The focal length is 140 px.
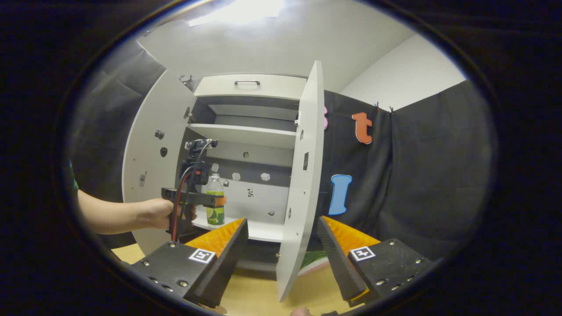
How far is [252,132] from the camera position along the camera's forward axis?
1.709ft

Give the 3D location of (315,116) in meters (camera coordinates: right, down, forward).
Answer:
(0.064, -0.097, 0.250)

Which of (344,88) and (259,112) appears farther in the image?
(344,88)

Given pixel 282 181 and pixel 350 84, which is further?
pixel 350 84

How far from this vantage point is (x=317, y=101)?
241 millimetres

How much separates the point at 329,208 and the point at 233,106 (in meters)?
0.893

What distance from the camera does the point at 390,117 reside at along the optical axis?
3.087ft

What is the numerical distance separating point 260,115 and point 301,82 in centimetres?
30.4

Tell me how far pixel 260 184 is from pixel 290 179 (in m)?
0.159

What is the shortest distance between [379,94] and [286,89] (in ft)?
4.538

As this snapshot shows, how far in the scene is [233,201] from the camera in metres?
0.712

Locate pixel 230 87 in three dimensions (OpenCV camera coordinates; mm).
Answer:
(-223, -364, 505)

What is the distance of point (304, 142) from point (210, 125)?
0.398m

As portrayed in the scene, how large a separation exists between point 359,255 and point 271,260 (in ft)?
2.252

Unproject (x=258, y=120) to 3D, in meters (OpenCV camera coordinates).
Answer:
(-0.128, -0.260, 0.760)

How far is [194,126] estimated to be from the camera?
0.496 m

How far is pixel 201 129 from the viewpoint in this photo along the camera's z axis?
527 millimetres

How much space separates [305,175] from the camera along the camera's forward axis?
27.1 cm

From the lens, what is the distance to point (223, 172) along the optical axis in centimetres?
72.4

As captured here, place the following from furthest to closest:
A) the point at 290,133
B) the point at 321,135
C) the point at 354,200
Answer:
the point at 354,200 > the point at 290,133 > the point at 321,135

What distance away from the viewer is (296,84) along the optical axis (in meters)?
0.527

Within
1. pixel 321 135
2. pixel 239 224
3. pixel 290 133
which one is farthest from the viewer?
pixel 290 133

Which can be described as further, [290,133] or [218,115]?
[218,115]
